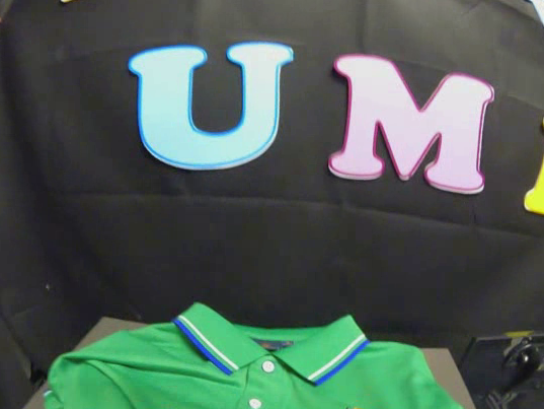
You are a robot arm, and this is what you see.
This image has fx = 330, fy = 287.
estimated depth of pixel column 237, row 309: 0.742 meters
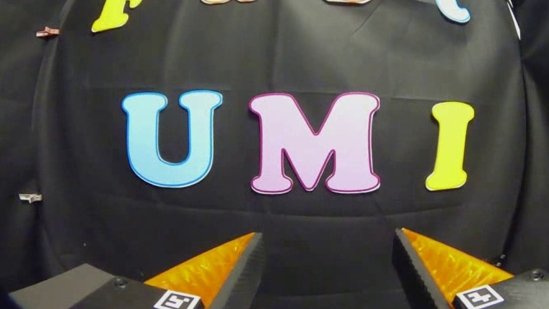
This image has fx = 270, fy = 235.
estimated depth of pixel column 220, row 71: 0.725 meters
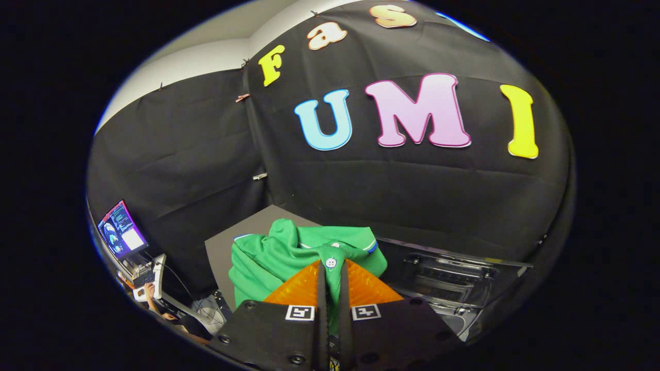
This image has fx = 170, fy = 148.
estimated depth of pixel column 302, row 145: 0.906 meters
